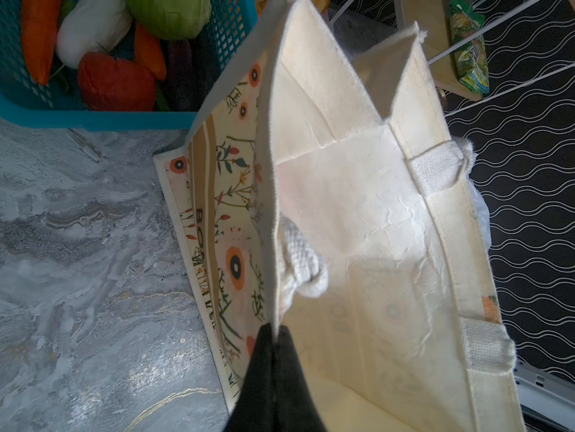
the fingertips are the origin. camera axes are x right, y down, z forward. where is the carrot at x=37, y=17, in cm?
(-23.5, -22.0, 14.2)
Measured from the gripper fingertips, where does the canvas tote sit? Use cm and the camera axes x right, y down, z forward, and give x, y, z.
(3.4, -9.4, 8.9)
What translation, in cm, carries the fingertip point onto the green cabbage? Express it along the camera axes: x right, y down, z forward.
(-11.5, -24.2, 17.7)
